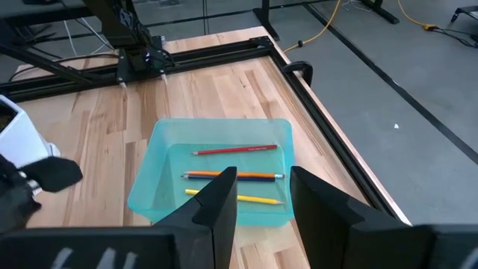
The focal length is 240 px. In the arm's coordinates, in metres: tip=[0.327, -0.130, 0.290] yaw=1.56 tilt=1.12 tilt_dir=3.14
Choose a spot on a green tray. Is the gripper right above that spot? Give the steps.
Green tray: at (149, 186)
Where the gripper would land: below the picture
Gap right in the picture ≈ -0.180 m
Gap up in the picture ≈ 0.163 m
Picture right, in the arm's axes = (cos(yaw), sin(yaw)) = (cos(1.56), sin(1.56)) = (0.011, 1.000)
Picture up, in the arm's axes = (-sin(yaw), cos(yaw)) = (-1.000, 0.011)
Move = gap right × picture right + gap up × picture up = -0.180 × (0.011, 1.000) + 0.163 × (-1.000, 0.011) = (-0.165, -0.178) m
Goal = tip + move = (0.327, -0.130) + (-0.165, -0.178) = (0.162, -0.308) m
Length of the move = √((-0.165)² + (-0.178)²) = 0.243 m
Lined up (within 0.02 m)? 0.243 ≥ 0.02, so no
